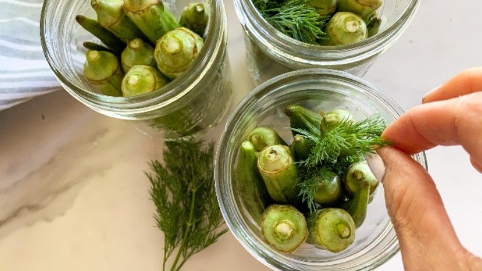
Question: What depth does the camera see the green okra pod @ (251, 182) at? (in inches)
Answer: 13.4 in

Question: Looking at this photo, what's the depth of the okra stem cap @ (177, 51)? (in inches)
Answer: 13.1 in

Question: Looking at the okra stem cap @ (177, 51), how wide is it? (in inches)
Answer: 0.9 in

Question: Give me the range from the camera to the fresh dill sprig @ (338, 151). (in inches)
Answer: 12.5 in

